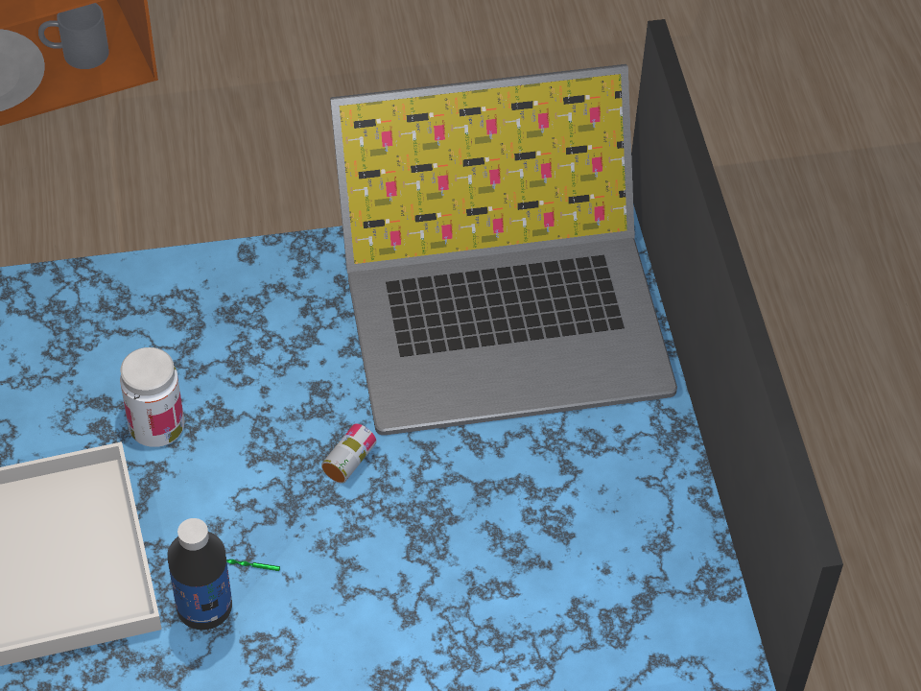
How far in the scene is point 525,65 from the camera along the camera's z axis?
366.8cm

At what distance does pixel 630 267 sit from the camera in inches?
98.68

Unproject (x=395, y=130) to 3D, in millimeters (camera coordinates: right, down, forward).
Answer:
(-75, -248, 2434)

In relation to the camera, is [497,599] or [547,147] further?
[547,147]

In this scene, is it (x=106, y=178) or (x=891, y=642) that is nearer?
(x=891, y=642)

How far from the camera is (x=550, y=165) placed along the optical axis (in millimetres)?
2481

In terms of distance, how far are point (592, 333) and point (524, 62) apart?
1316 millimetres

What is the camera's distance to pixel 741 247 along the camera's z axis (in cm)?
343.1

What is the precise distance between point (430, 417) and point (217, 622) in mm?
342

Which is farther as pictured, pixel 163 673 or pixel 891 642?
pixel 891 642

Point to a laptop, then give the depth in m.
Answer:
[496,250], 2.512 m

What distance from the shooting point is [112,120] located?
11.721 ft

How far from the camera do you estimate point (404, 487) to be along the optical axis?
2.328m

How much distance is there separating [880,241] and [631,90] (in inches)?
20.10

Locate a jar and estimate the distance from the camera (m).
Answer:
[152,396], 2.278 m

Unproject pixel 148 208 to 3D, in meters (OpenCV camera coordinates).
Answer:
(-0.510, -0.223, 3.457)

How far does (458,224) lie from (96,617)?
63.4 centimetres

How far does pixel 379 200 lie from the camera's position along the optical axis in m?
2.464

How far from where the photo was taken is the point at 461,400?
2.385 metres
